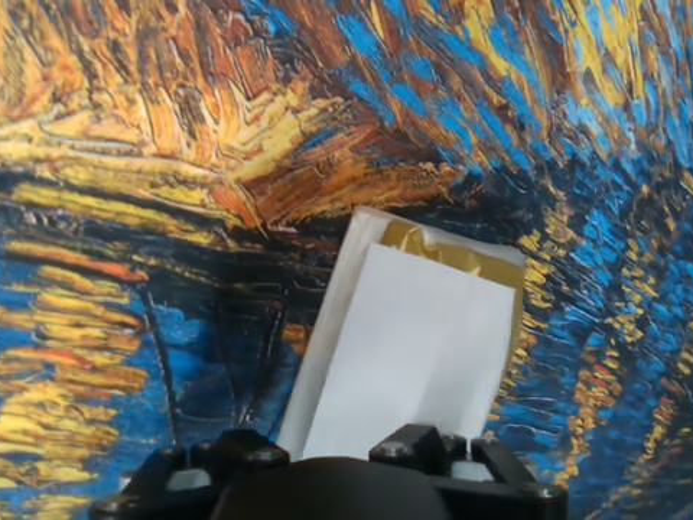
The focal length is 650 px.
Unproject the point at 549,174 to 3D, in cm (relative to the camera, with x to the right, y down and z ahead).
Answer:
(11.5, -4.9, 37.2)

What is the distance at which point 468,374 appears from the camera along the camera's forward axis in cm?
24.0

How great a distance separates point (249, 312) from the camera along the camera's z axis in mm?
269

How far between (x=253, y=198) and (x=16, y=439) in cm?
11.8

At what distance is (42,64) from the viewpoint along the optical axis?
195mm

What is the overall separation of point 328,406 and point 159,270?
0.273 ft

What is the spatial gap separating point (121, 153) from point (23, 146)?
0.030 m

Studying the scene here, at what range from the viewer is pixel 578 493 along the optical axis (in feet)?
1.716

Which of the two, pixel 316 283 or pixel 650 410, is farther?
pixel 650 410

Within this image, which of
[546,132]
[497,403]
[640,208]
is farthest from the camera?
[640,208]

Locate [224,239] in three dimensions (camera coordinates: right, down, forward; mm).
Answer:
(-47, -8, 251)

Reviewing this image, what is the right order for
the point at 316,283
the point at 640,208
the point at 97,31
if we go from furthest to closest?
the point at 640,208
the point at 316,283
the point at 97,31

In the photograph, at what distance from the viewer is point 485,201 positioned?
0.339m

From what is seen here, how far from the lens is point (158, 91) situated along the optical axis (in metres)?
0.220

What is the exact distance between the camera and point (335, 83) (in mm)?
264

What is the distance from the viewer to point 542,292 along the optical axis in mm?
406

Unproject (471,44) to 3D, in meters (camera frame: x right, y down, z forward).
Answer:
(0.058, -0.100, 0.303)

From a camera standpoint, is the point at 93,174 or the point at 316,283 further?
the point at 316,283

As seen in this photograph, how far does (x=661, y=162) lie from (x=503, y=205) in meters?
0.168

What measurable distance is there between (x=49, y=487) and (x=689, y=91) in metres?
0.440

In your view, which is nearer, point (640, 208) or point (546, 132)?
point (546, 132)

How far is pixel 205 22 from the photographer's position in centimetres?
22.3

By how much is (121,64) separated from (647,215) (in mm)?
378
